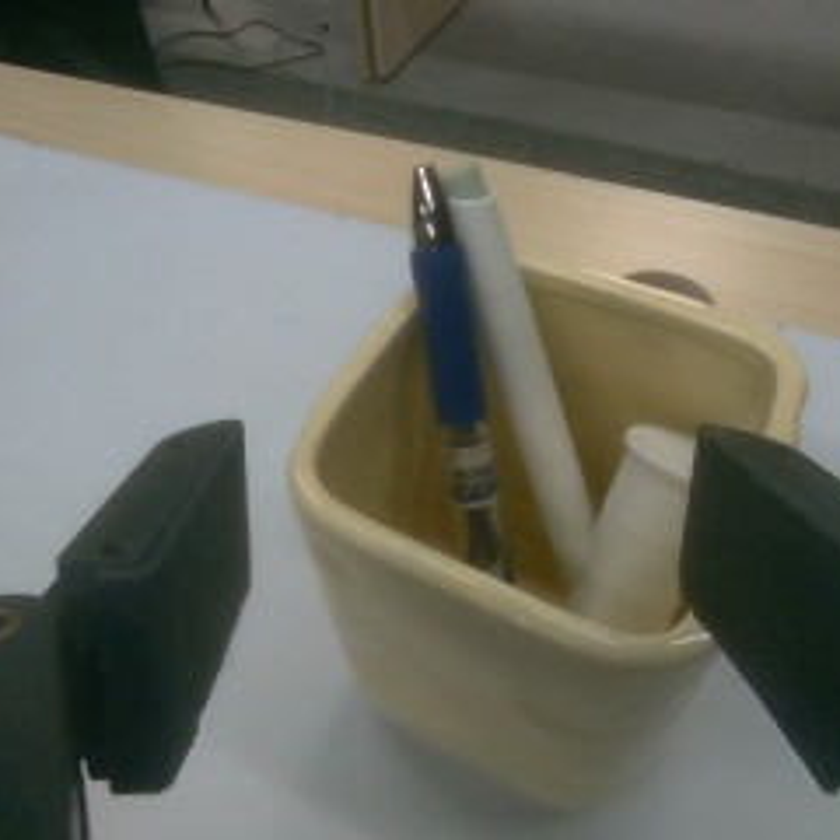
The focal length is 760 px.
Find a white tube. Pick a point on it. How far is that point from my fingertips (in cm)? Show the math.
Where the fingertips would meet: at (458, 464), depth: about 11.2 cm
White tube: at (509, 327), depth: about 16.5 cm
Ahead = object depth - fingertip depth = 16.5 - 11.2 = 5.3 cm
Right of the fingertips: about 1.5 cm
Down from the fingertips: about -2.7 cm
Straight-line distance = sqrt(ahead^2 + right^2 + down^2) = sqrt(5.3^2 + 1.5^2 + (-2.7)^2) = 6.1 cm
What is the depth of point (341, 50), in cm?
178.7
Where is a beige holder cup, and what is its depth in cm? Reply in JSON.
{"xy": [544, 694], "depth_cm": 13.6}
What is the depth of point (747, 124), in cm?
152.3
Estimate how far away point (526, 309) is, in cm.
16.7
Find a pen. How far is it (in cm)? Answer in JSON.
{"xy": [439, 257], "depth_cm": 15.5}
